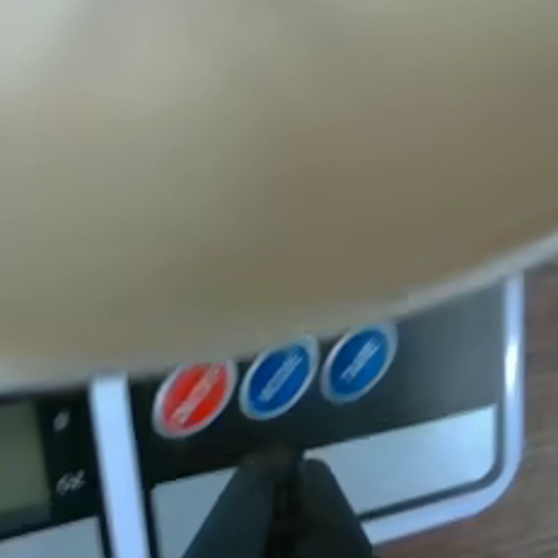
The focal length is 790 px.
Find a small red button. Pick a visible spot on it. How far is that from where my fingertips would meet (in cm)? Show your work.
Where the fingertips would meet: pixel (286, 496), depth ≈ 9.5 cm
Small red button: pixel (199, 387), depth ≈ 12.6 cm
Ahead = object depth − fingertip depth = 12.6 − 9.5 = 3.1 cm
Right of the fingertips ≈ -1.4 cm
Down from the fingertips ≈ -0.7 cm
Straight-line distance = √(ahead² + right² + down²) = √(3.1² + (-1.4)² + (-0.7)²) = 3.5 cm
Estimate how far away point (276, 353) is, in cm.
13.0
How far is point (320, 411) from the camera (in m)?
0.134
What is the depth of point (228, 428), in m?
0.129
